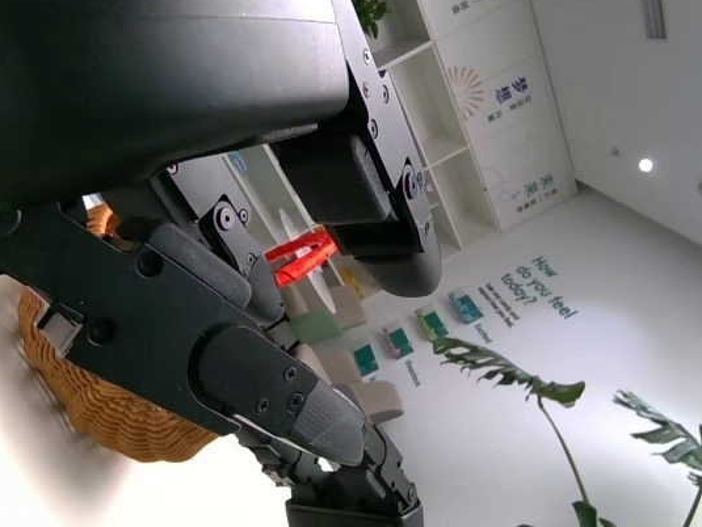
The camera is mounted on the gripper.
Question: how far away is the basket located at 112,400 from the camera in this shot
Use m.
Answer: 0.313 m

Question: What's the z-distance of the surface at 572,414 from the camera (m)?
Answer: 2.691 m

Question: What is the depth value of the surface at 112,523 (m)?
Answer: 0.344 m

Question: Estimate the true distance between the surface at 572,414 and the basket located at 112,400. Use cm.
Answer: 279.0 cm

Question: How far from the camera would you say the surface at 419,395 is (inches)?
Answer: 127.1 in

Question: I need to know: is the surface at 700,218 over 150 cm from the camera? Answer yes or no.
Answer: yes

